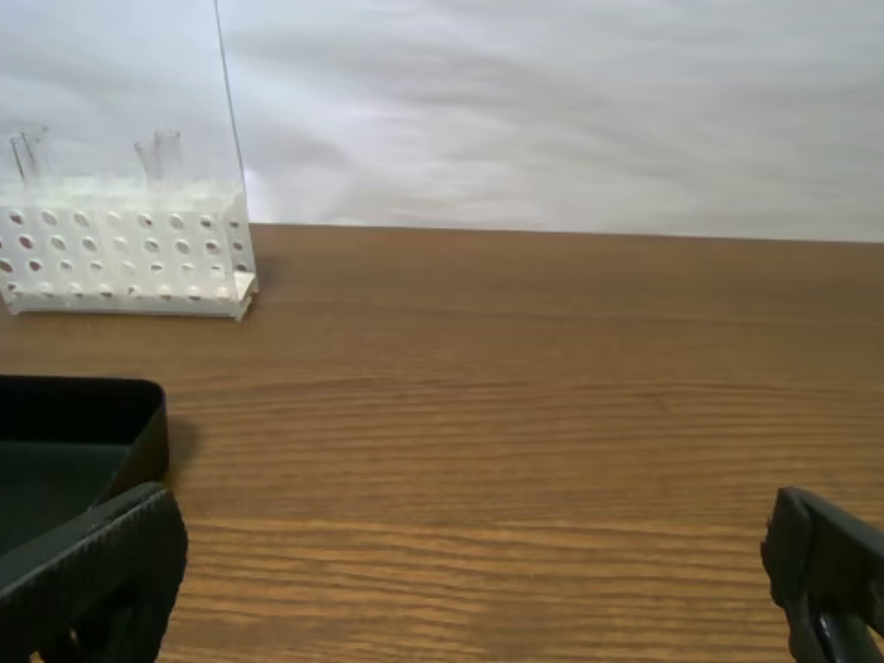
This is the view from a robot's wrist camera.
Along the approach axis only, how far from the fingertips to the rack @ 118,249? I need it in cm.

33.1

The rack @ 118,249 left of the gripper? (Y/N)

Y.

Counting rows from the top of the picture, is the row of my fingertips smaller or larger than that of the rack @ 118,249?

Larger.

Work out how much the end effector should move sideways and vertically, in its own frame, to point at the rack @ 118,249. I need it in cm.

left by 26.0; down by 7.5

